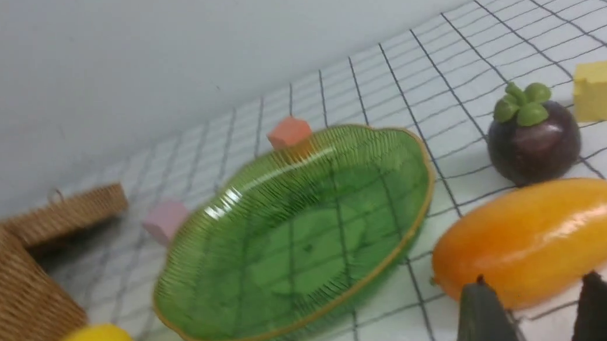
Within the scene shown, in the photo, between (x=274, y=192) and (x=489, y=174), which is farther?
(x=274, y=192)

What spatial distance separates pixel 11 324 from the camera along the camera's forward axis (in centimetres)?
44.4

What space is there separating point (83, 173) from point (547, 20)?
28.65 inches

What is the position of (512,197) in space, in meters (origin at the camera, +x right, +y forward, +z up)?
(0.117, 0.292, -0.015)

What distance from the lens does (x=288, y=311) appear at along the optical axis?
15.33 inches

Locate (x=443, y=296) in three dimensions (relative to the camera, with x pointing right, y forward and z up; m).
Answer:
(0.088, 0.325, -0.079)

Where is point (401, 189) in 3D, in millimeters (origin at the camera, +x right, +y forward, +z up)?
(80, 429, -15)

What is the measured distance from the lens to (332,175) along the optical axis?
498 mm

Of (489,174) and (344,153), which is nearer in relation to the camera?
(489,174)

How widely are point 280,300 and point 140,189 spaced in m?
0.393

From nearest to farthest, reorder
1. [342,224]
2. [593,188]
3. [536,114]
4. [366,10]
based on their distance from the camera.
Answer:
[593,188], [536,114], [342,224], [366,10]

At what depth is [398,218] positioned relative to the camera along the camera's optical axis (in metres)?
0.408

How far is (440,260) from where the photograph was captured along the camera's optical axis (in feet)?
0.977

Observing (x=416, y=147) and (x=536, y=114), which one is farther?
(x=416, y=147)

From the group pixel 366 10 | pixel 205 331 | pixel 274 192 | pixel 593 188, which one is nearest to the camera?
pixel 593 188

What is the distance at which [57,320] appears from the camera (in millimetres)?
488

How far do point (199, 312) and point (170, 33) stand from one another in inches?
18.60

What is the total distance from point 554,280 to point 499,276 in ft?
0.092

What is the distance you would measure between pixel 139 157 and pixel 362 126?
0.479m

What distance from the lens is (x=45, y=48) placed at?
2.600 feet

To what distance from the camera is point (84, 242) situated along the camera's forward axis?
2.249 feet

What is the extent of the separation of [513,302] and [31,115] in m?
0.798

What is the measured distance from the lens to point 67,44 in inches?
31.04
